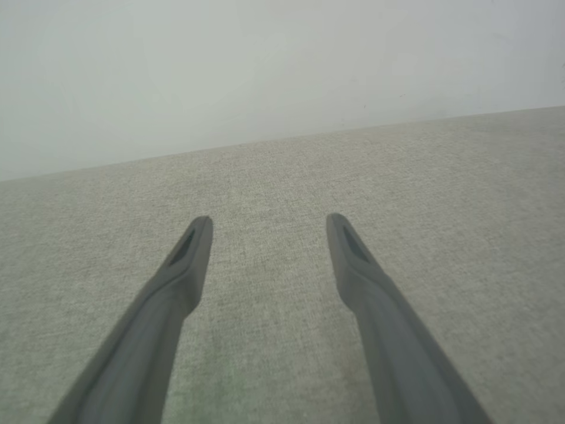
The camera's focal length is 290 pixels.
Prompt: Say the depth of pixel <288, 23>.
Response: 0.406 m

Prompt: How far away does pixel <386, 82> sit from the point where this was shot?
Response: 0.481 m

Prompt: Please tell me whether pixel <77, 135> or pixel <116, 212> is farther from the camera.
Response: Pixel <77, 135>

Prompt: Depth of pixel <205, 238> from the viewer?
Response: 0.097 m

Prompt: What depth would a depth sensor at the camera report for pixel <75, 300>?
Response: 0.148 m

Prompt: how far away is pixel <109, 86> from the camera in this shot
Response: 0.411 m

